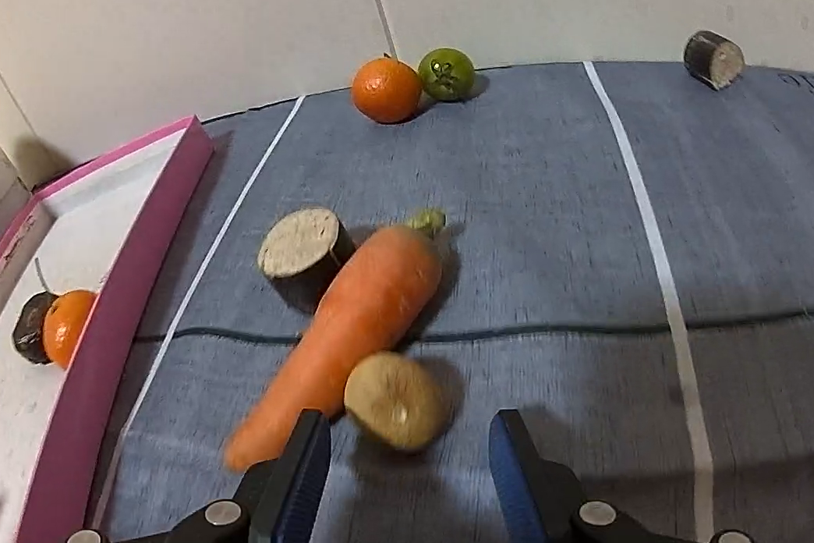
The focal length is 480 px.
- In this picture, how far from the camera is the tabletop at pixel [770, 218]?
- Looks like 0.153 meters.
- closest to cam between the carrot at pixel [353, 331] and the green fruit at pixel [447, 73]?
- the carrot
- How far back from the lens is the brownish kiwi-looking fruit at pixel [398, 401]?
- 0.123 meters from the camera.
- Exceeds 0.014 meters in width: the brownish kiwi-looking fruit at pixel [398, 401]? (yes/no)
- yes
